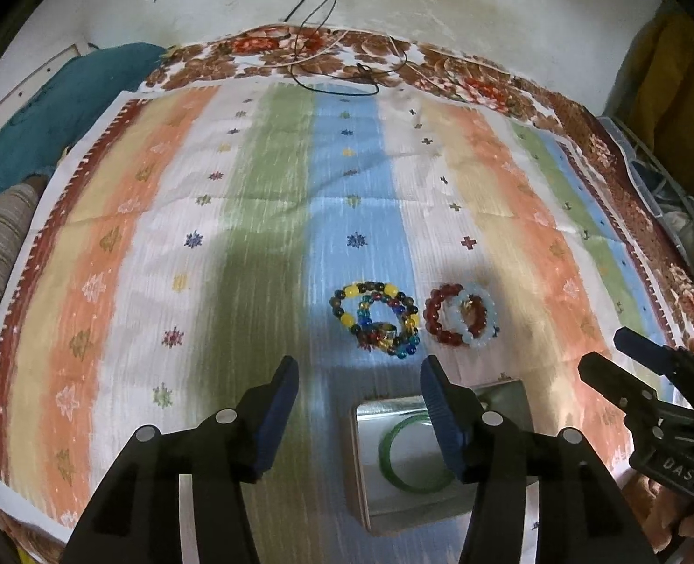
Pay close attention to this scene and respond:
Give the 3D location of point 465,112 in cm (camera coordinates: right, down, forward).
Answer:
(28.2, -41.8, 56.9)

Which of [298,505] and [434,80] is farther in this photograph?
[434,80]

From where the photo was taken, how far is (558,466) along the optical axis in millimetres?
50

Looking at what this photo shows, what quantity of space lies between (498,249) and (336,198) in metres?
0.22

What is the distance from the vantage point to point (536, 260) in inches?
13.81

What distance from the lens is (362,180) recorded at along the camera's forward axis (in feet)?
1.22

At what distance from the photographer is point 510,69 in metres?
0.70

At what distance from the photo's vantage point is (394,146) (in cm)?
43.0

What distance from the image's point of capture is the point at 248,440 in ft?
0.20

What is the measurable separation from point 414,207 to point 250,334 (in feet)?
0.83

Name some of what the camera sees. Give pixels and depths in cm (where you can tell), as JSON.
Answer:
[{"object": "striped bedspread", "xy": [270, 227], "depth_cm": 31.6}, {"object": "metal tin", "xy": [360, 455]}]

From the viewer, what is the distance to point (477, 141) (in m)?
0.50

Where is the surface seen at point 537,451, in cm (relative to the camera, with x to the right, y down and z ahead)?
(5.4, 4.8, 5.7)

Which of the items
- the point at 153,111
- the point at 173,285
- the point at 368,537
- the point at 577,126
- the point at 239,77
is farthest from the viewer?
the point at 577,126

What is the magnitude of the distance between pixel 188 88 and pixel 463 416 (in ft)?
2.53

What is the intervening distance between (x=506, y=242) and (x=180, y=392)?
0.42m

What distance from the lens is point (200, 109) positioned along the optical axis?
1.436 ft

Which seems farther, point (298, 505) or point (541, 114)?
point (541, 114)
